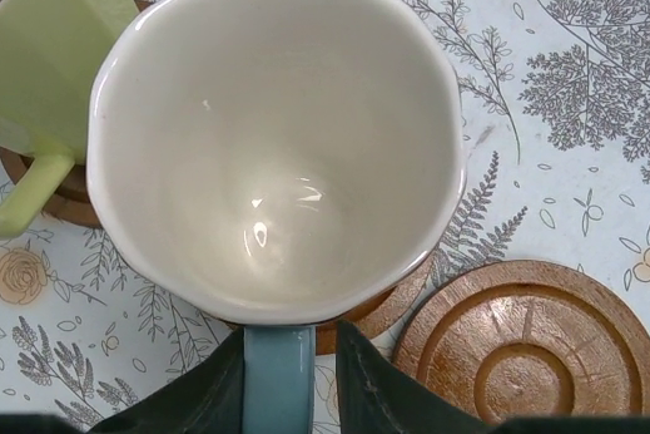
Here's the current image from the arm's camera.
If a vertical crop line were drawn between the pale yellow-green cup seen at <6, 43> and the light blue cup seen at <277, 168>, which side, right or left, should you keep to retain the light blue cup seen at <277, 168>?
Right.

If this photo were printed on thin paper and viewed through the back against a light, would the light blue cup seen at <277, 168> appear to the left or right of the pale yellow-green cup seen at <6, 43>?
Left.

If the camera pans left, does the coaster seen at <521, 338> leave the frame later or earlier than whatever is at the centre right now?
Earlier.

